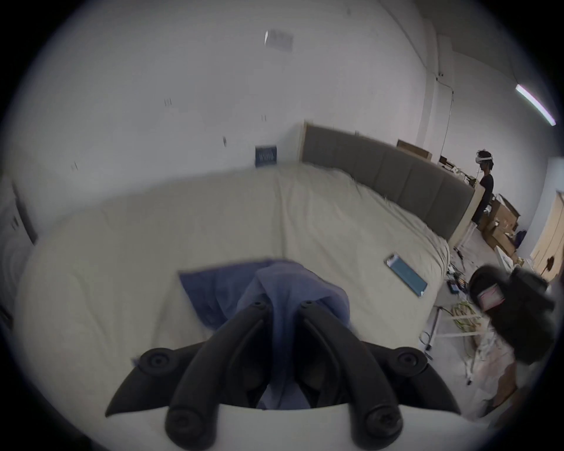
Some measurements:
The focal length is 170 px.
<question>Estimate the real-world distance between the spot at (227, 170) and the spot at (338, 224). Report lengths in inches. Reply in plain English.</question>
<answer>As the crow flies, the spot at (227, 170) to the spot at (338, 224) is 32 in.</answer>
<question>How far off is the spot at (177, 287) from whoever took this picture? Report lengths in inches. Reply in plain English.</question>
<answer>In this image, the depth of the spot at (177, 287) is roughly 12 in.</answer>
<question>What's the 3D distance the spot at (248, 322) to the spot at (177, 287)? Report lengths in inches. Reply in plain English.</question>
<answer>distance from the spot at (248, 322) to the spot at (177, 287) is roughly 13 in</answer>
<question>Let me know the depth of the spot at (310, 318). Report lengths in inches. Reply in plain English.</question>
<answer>Looking through the camera, the spot at (310, 318) is about 3 in away.</answer>
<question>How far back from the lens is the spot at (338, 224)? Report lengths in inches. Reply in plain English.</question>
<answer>The camera is separated from the spot at (338, 224) by 23 in.</answer>
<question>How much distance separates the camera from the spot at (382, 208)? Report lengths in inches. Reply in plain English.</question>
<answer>The depth of the spot at (382, 208) is 27 in.</answer>
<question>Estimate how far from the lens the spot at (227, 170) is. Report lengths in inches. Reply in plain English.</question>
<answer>The camera sees the spot at (227, 170) at a depth of 41 in.</answer>
